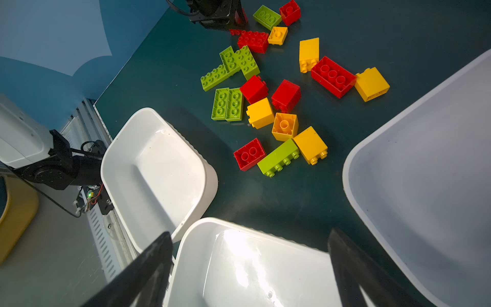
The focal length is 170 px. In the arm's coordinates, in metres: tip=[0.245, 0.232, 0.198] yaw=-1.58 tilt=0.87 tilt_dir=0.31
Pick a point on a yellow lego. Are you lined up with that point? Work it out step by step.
Yellow lego: at (372, 85)
Going straight down, the gripper lands at: (287, 218)
Gap right in the image ≈ 0.140 m
Gap up in the image ≈ 0.173 m
Image right, in the arm's axes = (cos(yaw), sin(yaw)) = (cos(-1.58), sin(-1.58)) = (-0.009, -1.000)
Image up, in the arm's axes = (-sin(yaw), cos(yaw)) = (1.000, -0.009)
Move = gap right × image right + gap up × image up = 0.140 × (-0.009, -1.000) + 0.173 × (1.000, -0.009) = (0.172, -0.142) m
Target = tip + move = (0.245, 0.232) + (0.172, -0.142) = (0.417, 0.090) m
Length of the move = √(0.172² + (-0.142)²) = 0.223 m
Lined up (within 0.02 m)? 0.223 ≥ 0.02, so no
